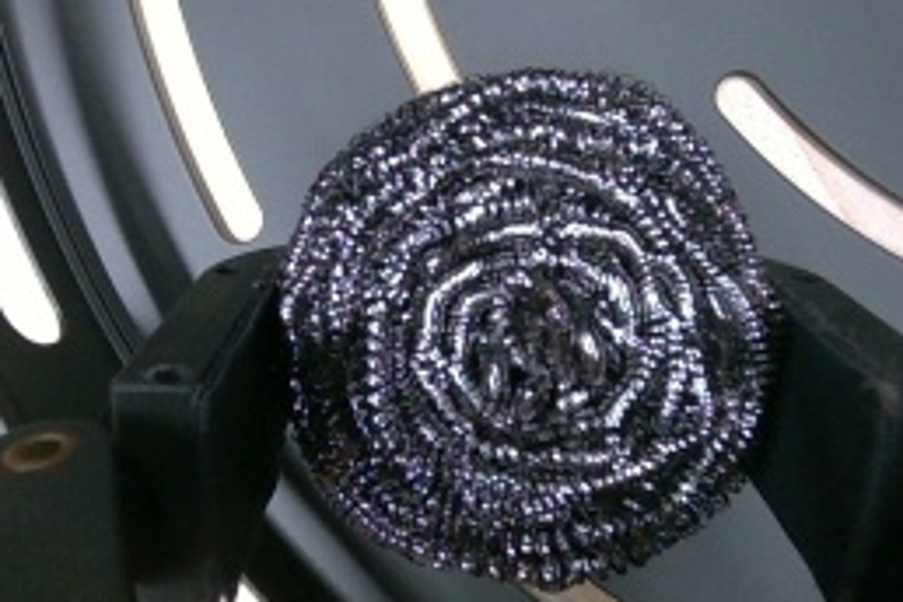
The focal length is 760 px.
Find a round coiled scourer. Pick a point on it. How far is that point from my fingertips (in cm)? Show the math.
Where the fingertips would meet: pixel (489, 288), depth ≈ 11.2 cm
Round coiled scourer: pixel (530, 309), depth ≈ 7.0 cm
Ahead = object depth − fingertip depth = 7.0 − 11.2 = -4.2 cm
Right of the fingertips ≈ 0.0 cm
Down from the fingertips ≈ -0.1 cm
Straight-line distance = √(ahead² + right² + down²) = √((-4.2)² + 0.0² + (-0.1)²) = 4.2 cm
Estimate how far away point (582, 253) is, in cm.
7.0
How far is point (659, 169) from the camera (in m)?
0.072
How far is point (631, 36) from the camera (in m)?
0.129
